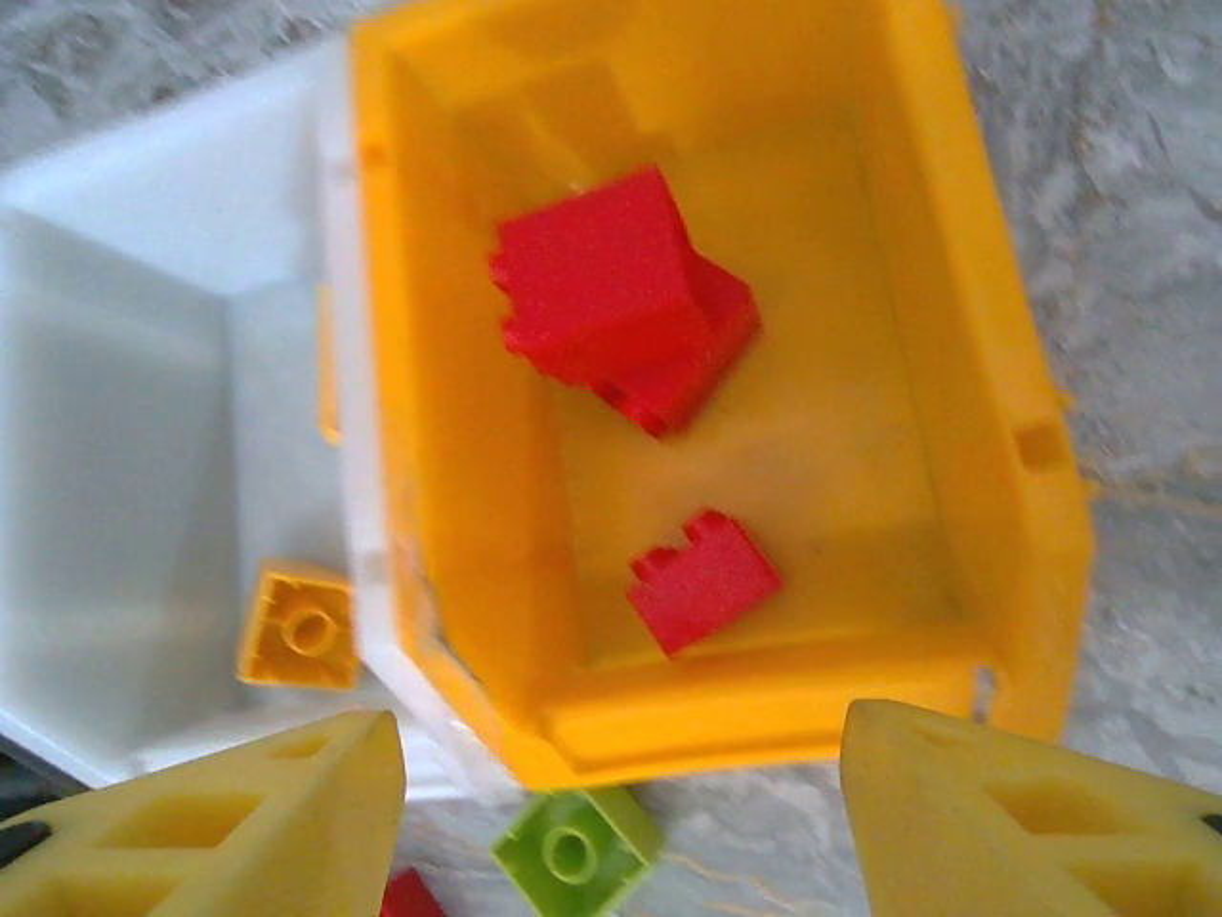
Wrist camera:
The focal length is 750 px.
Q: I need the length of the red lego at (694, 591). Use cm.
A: 3.1 cm
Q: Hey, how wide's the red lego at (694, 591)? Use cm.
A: 2.1 cm
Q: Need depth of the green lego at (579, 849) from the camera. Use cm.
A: 18.9 cm
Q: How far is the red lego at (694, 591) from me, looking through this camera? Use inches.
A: 6.8 in
